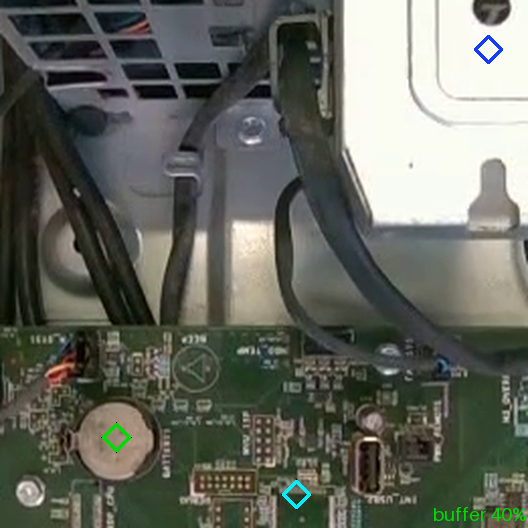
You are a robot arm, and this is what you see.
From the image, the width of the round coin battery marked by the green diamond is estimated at 0.9 inches.
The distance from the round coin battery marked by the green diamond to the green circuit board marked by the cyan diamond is 1.9 inches.
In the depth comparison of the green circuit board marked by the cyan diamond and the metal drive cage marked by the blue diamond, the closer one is the metal drive cage.
